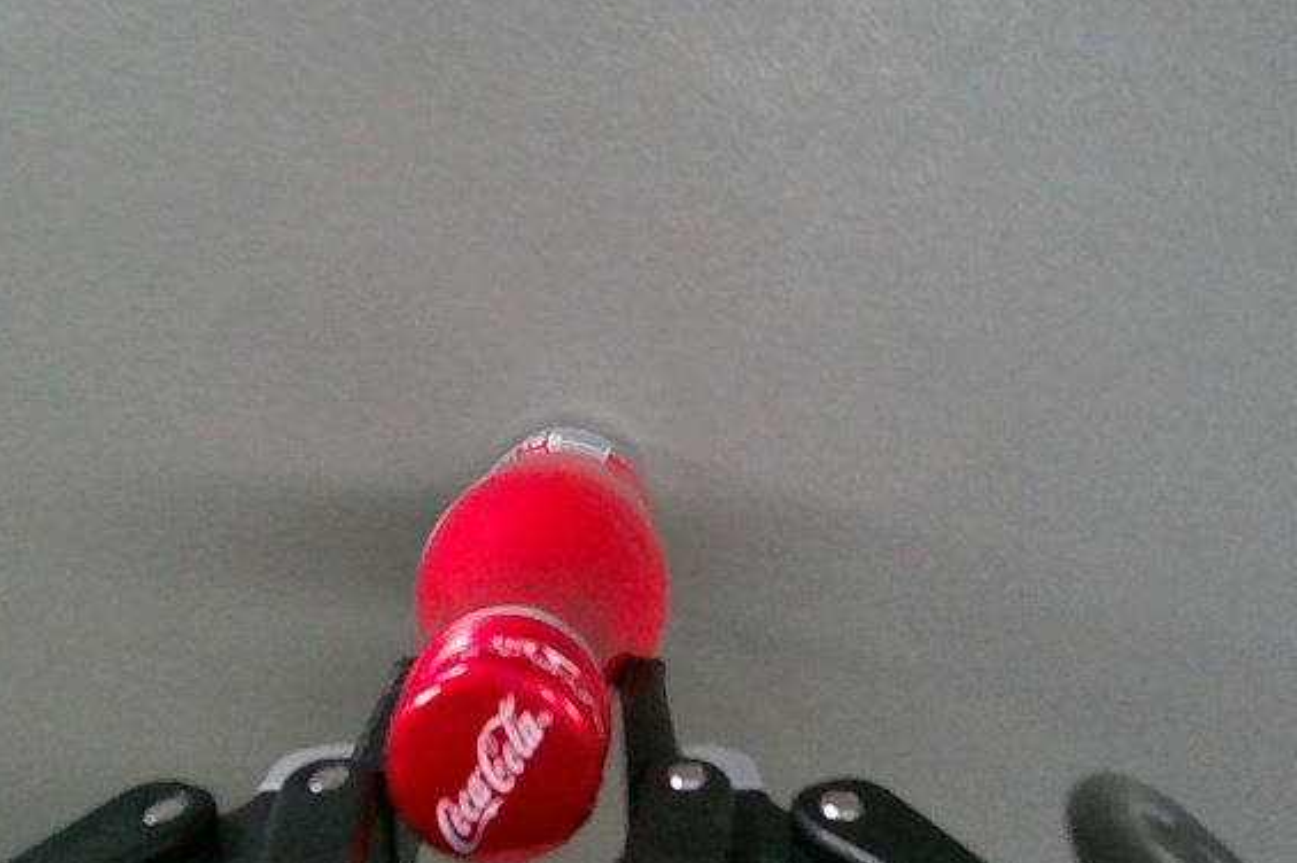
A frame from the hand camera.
- I'd like to know the width of the red cap at x=503, y=717. I need it in centimeters.
= 2.5
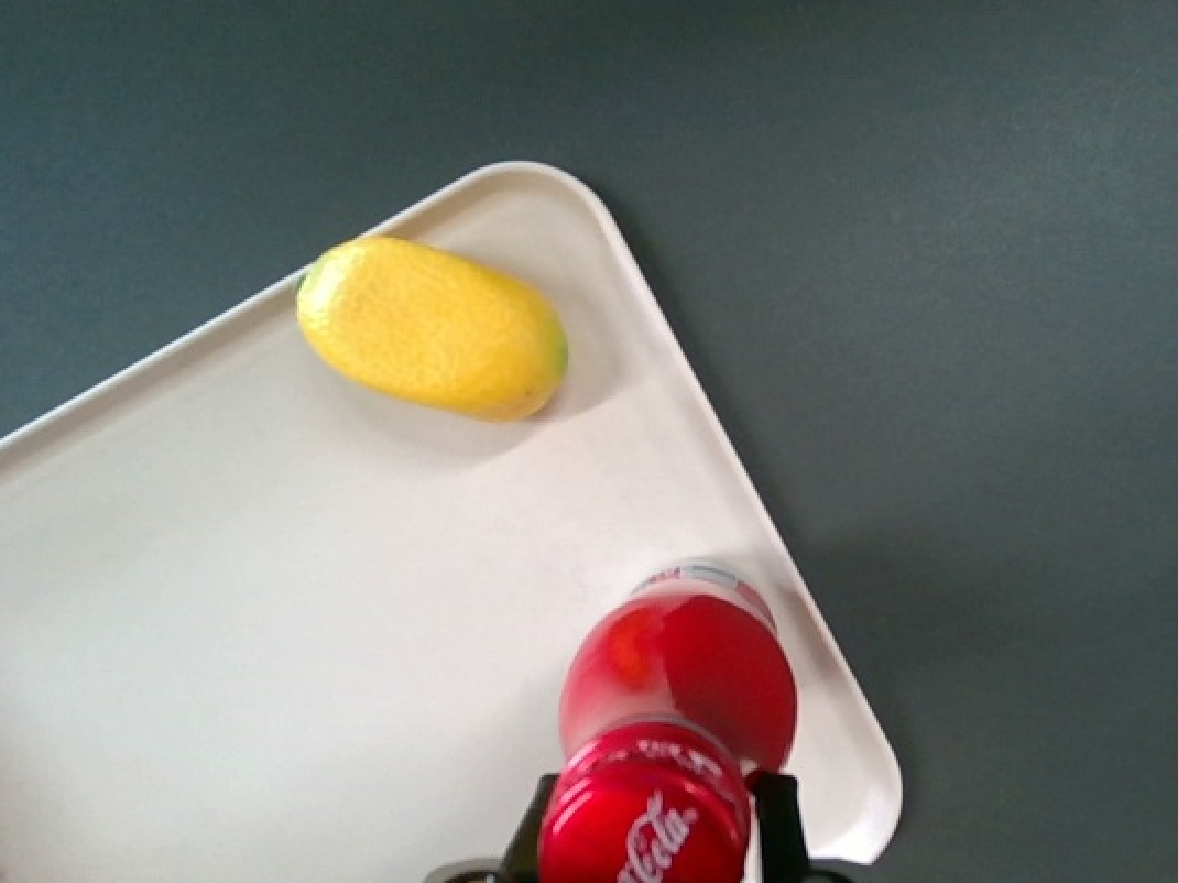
- I'd like to know the width of the lemon. I need it in centimeters.
= 4.5
